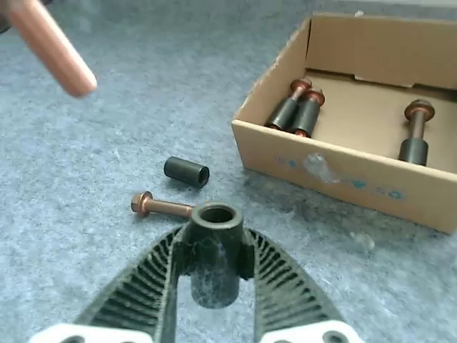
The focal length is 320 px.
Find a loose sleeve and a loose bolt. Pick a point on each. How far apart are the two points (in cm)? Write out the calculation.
Loose sleeve: at (186, 172), depth ≈ 25.4 cm
Loose bolt: at (161, 206), depth ≈ 24.4 cm
Difference across the image ≈ 3.1 cm
Depth difference = 25.4 - 24.4 = 1.0 cm
Straight-line distance = √(difference across the image² + depth difference²) = √(3.1² + 1.0²) = 3.3 cm
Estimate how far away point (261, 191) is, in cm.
24.7
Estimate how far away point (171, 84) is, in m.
0.361
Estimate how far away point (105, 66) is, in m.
0.414
